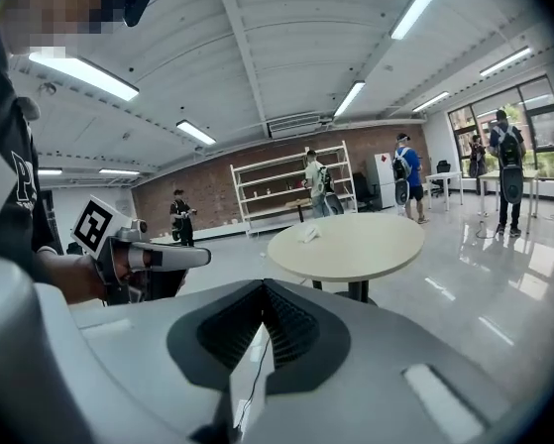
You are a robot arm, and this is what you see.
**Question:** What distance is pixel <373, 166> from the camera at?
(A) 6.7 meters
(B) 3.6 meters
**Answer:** (B)

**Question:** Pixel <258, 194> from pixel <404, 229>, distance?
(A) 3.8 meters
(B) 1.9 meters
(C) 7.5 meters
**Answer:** (A)

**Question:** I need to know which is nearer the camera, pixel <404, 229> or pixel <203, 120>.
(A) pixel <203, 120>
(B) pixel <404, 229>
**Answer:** (B)

